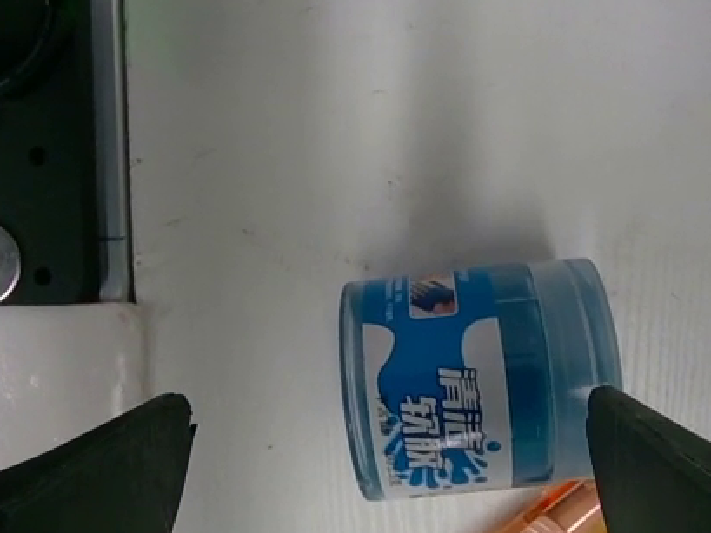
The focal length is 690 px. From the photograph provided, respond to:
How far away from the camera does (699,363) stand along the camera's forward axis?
8.65 inches

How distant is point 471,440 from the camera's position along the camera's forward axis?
16.6 centimetres

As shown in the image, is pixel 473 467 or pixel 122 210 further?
pixel 122 210

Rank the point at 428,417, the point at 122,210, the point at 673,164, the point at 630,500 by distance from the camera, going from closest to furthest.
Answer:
the point at 630,500
the point at 428,417
the point at 673,164
the point at 122,210

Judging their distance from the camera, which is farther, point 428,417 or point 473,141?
point 473,141

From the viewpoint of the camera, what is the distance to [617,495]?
0.121 meters

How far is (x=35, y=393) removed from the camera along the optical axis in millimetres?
244

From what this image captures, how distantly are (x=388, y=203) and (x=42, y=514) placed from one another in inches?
6.26

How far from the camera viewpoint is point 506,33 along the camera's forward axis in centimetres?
22.6

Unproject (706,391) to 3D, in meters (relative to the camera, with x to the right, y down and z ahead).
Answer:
(0.118, 0.042, 0.219)

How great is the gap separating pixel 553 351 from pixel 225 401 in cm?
12.1

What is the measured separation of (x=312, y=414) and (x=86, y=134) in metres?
0.119

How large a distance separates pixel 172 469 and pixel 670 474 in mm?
94

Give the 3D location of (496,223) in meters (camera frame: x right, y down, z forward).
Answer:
(0.047, -0.014, 0.227)

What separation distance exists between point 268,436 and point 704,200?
0.167 metres

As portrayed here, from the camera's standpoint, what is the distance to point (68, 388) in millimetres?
242

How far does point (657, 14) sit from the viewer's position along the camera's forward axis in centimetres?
22.0

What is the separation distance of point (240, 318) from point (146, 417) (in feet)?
0.362

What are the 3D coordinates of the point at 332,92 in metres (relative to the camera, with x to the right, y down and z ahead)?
(-0.007, -0.057, 0.234)

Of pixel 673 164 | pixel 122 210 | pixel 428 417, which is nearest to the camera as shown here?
pixel 428 417

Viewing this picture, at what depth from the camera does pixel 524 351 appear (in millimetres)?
168

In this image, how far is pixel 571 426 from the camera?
0.547 ft

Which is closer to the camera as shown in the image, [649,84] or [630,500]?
[630,500]
